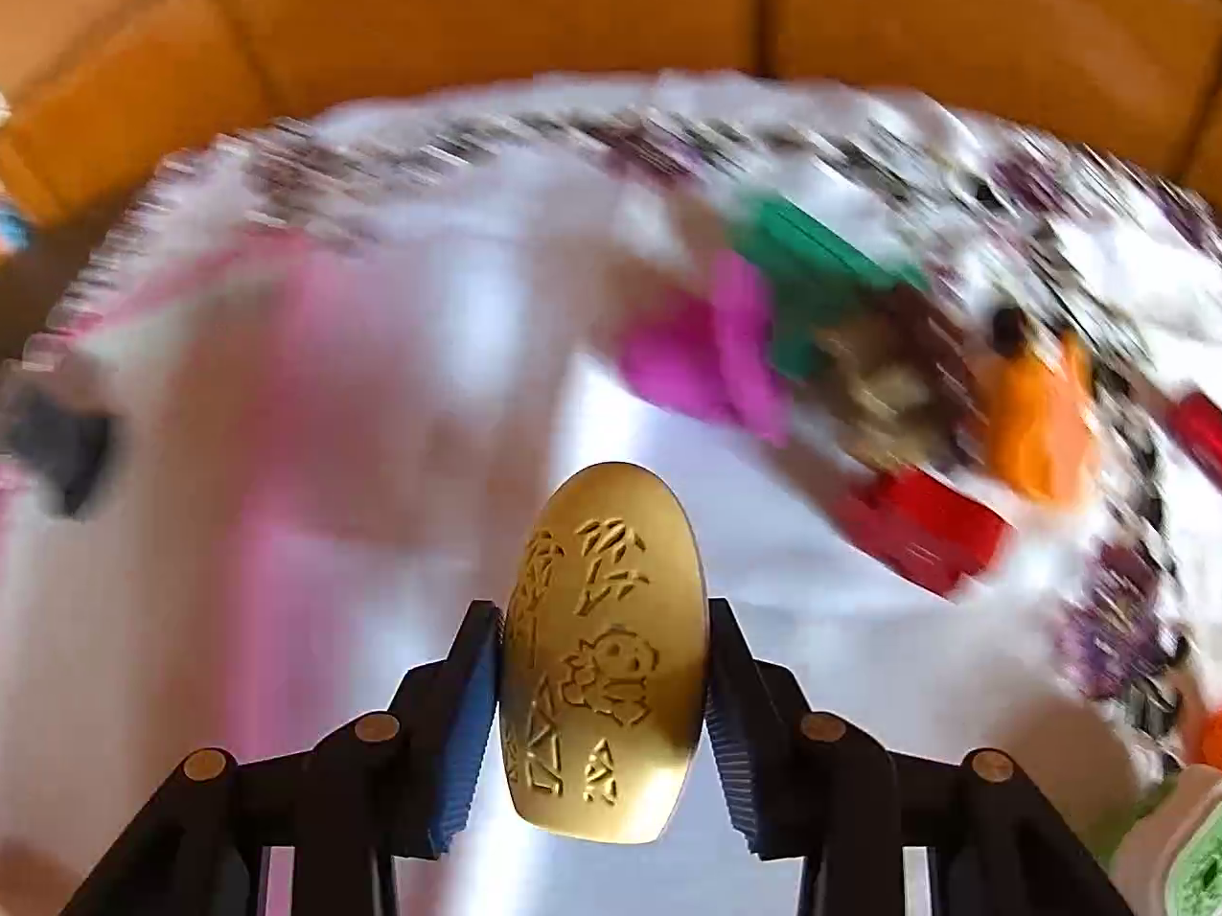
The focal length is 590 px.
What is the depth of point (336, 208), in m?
0.281
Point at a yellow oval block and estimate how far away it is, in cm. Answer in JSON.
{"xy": [601, 699], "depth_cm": 9.4}
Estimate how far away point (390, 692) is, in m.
0.160
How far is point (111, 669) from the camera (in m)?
0.168
